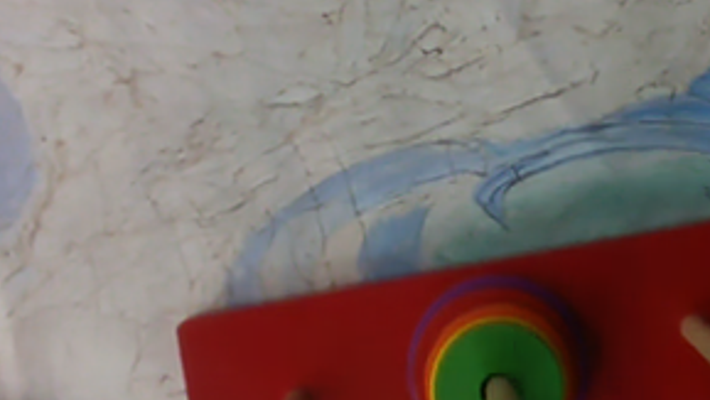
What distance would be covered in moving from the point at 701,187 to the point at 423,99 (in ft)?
0.291

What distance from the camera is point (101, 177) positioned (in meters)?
0.345

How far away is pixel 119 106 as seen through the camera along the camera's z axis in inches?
13.52

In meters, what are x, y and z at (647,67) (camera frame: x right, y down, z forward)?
(0.088, -0.040, 0.327)

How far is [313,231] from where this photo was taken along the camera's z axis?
0.340m

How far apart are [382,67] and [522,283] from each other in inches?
3.04

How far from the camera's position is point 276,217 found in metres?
0.341

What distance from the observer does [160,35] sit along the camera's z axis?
34.1 cm

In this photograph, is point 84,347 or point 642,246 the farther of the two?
point 84,347

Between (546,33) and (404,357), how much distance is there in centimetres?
10.5

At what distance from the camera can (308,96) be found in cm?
33.8

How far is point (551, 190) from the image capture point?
33.2cm

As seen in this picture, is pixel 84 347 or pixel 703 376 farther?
pixel 84 347

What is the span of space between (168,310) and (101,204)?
37 millimetres

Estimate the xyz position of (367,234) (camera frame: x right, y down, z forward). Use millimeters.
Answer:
(4, 10, 338)

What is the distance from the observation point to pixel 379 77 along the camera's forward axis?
33.5 centimetres

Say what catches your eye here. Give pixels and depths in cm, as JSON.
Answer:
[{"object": "red board", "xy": [293, 374], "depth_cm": 33.2}, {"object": "green disc", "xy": [470, 393], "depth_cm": 29.3}]
